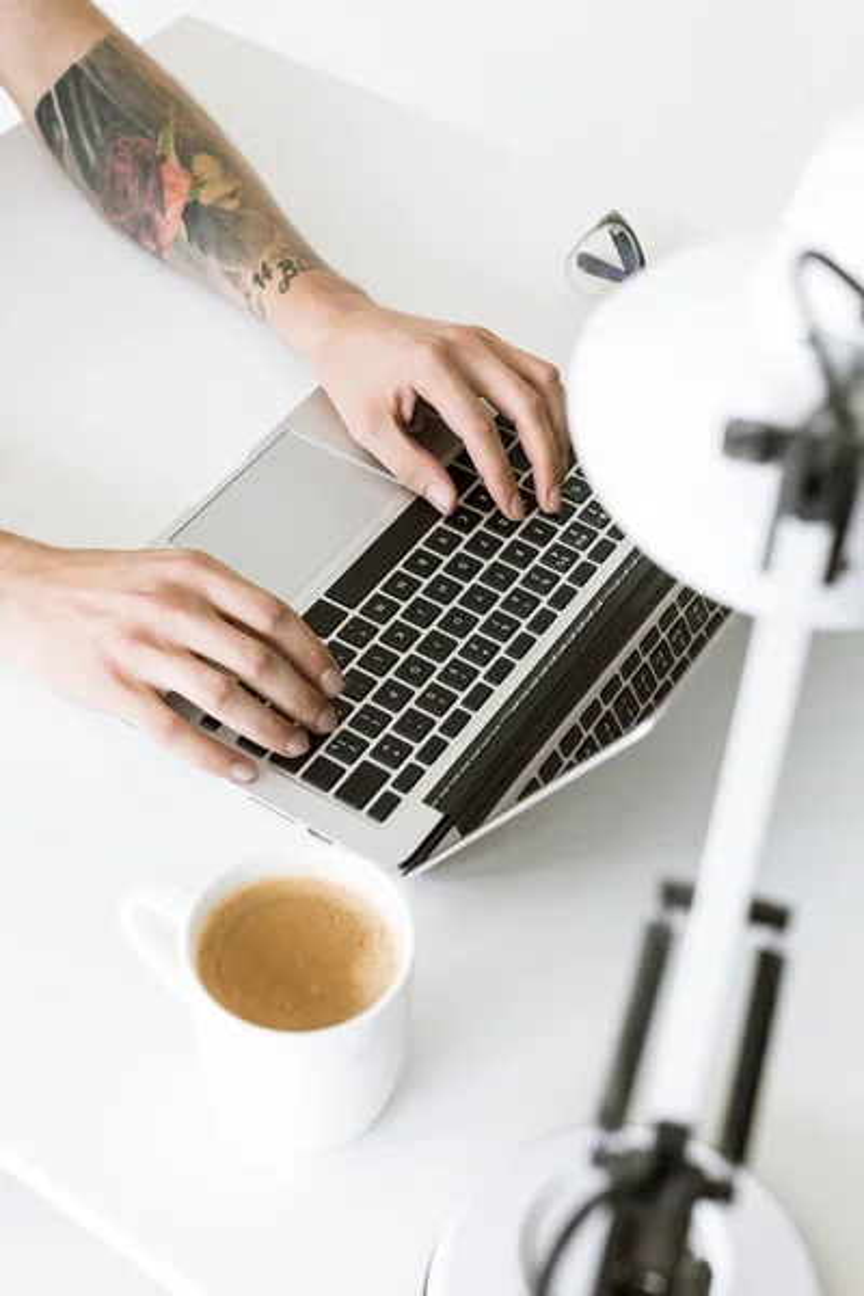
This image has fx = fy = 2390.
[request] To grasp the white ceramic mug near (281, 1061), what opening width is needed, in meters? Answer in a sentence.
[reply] The real width of the white ceramic mug near (281, 1061) is roughly 0.097 meters.
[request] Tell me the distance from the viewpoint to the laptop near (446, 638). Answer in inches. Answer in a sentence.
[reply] Relative to the camera, the laptop near (446, 638) sits at a depth of 44.5 inches.
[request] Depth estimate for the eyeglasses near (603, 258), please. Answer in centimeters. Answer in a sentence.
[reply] The eyeglasses near (603, 258) sits 134.5 centimeters from the camera.
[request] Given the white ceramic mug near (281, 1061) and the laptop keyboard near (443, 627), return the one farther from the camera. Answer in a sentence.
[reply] In terms of distance to the camera, between the white ceramic mug near (281, 1061) and the laptop keyboard near (443, 627) the larger belongs to the laptop keyboard.
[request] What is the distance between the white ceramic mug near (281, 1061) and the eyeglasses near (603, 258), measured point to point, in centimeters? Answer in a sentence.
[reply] Between the white ceramic mug near (281, 1061) and the eyeglasses near (603, 258), the distance is 58.3 centimeters.
